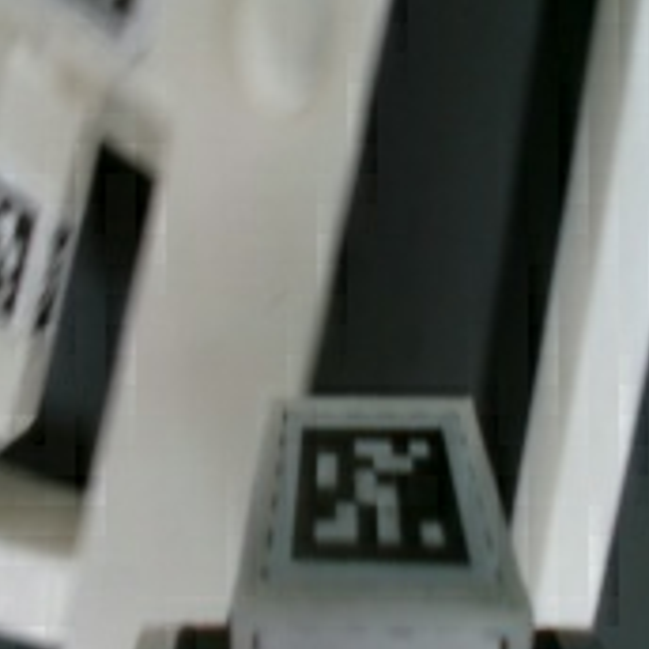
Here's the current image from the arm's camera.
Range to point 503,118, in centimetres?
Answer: 20.5 centimetres
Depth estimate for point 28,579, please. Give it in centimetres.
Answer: 20.5 centimetres
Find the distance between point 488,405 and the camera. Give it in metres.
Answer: 0.224 metres
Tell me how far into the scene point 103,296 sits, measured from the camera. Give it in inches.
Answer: 8.7 inches
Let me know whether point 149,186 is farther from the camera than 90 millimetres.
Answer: yes
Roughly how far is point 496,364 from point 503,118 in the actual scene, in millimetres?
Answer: 50 millimetres
